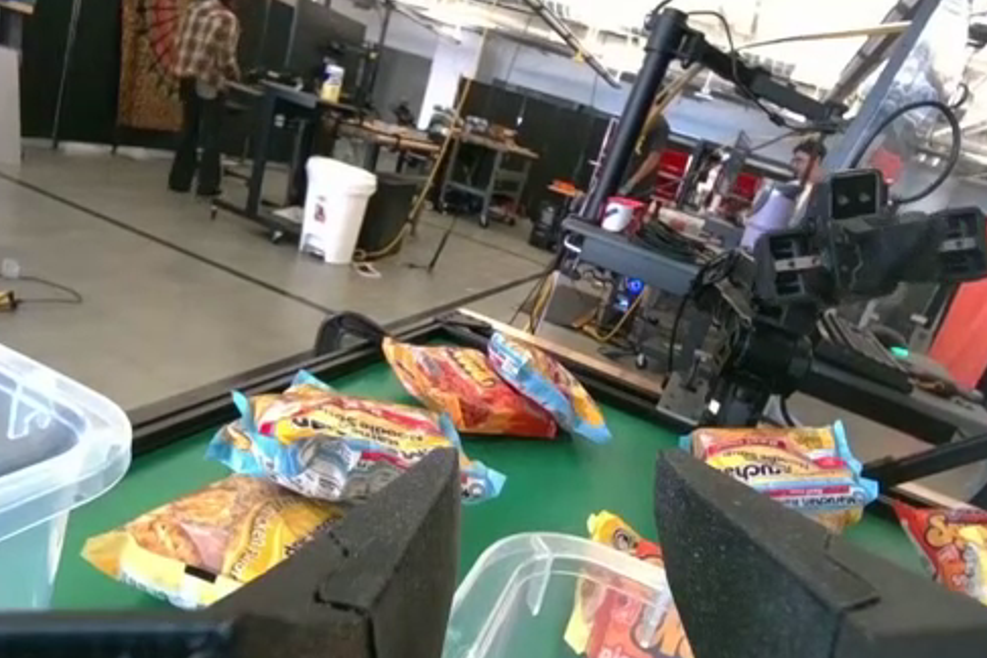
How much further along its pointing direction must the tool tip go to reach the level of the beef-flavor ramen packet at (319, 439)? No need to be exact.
Roughly 24 centimetres.
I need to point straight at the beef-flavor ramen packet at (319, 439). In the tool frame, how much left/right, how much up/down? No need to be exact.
The gripper should go 11 centimetres to the left and 11 centimetres down.
